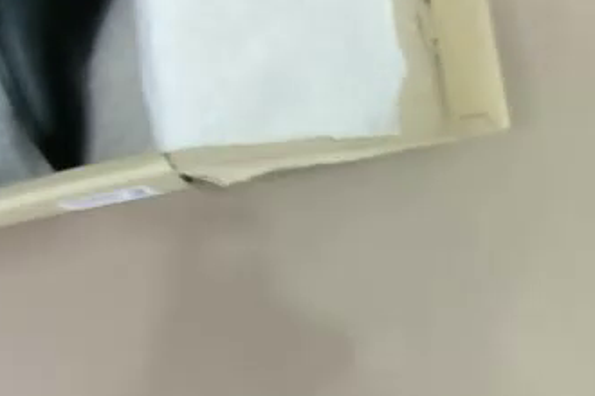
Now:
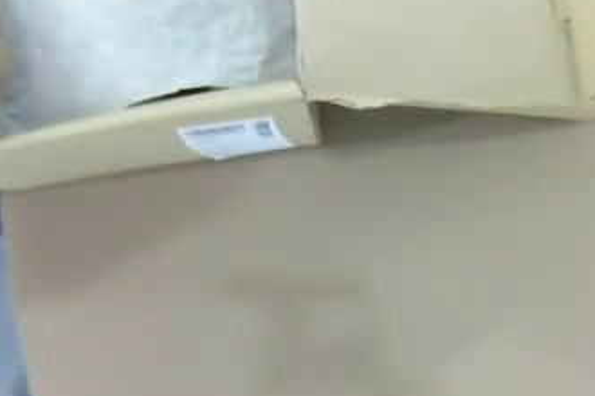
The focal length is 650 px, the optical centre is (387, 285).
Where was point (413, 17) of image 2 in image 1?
[278, 67]
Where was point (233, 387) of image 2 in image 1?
out of view
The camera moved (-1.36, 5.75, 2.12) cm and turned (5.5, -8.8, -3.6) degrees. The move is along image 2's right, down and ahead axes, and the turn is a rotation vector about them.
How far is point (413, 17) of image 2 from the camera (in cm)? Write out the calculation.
Same point in image 1: (278, 67)
Lens distortion: too large to triangulate
Depth by eye ≈ 33.0 cm
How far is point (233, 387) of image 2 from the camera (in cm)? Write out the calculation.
Same point in image 1: out of view, so can't triangulate
Depth by eye ≈ 40.3 cm
